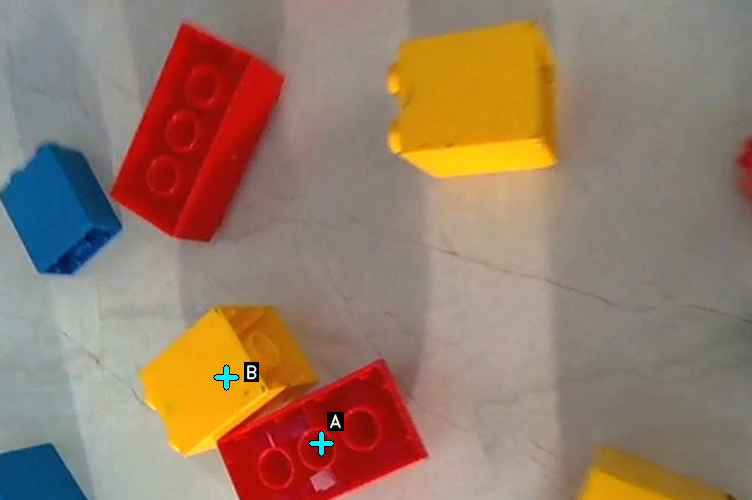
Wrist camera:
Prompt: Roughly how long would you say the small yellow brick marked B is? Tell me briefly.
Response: close to 5.0 cm

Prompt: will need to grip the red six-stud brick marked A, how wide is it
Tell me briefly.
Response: Somewhere near 3.2 cm.

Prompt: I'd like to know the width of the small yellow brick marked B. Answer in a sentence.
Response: It measures about 3.3 cm.

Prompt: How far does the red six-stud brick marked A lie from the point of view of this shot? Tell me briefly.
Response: 20.3 cm, roughly.

